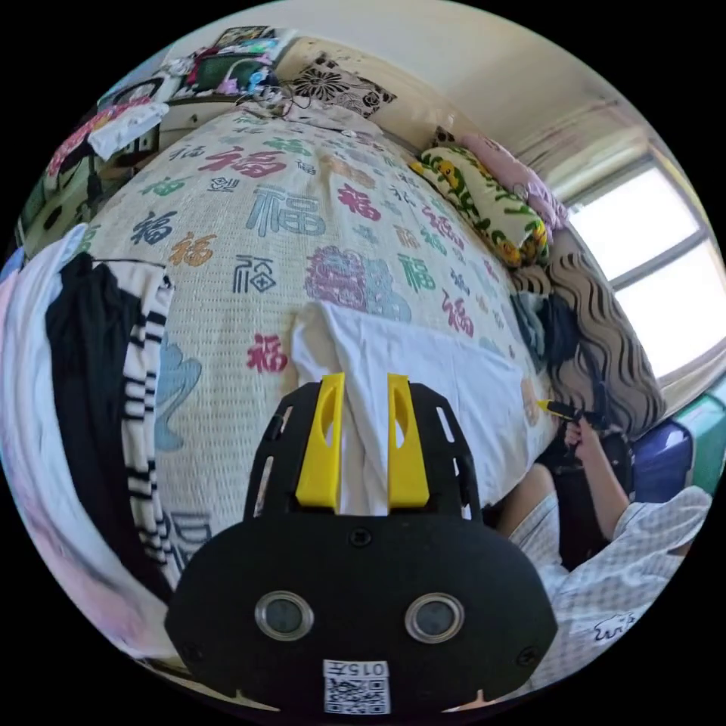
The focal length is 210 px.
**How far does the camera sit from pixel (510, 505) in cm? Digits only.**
46

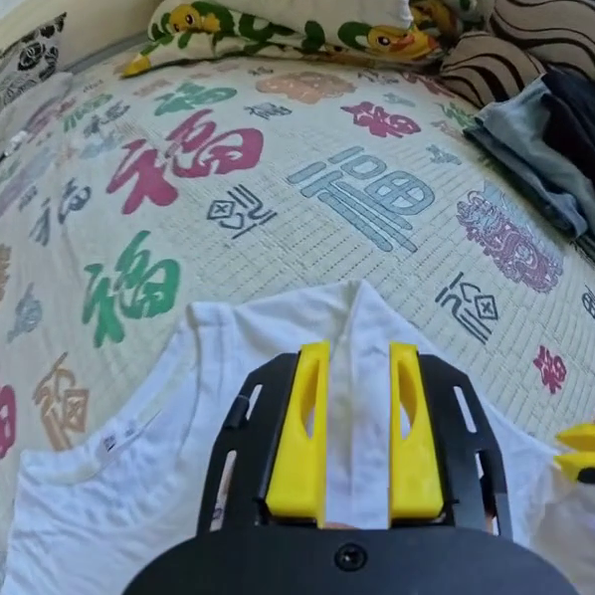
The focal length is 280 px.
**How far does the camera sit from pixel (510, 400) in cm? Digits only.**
20

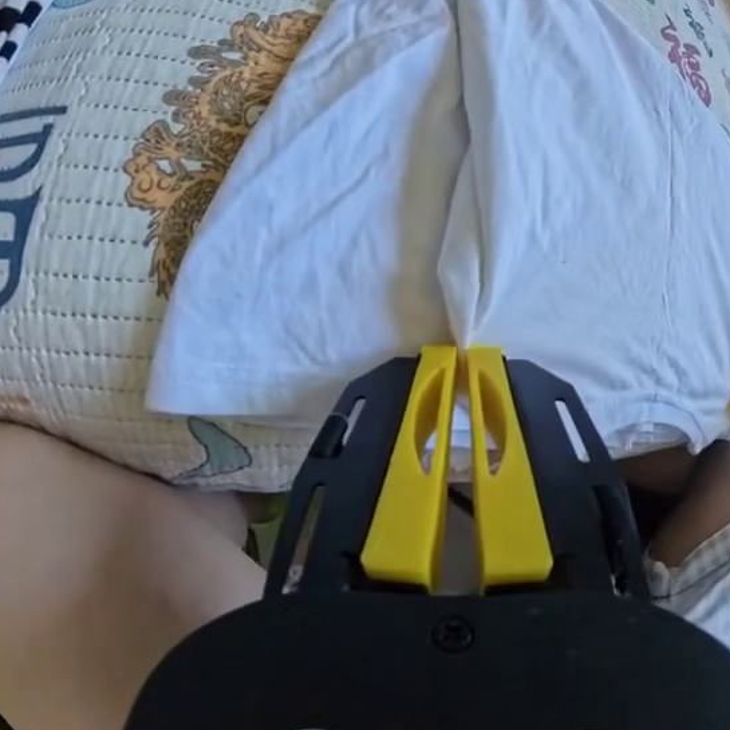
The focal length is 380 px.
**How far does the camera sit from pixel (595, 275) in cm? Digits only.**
20

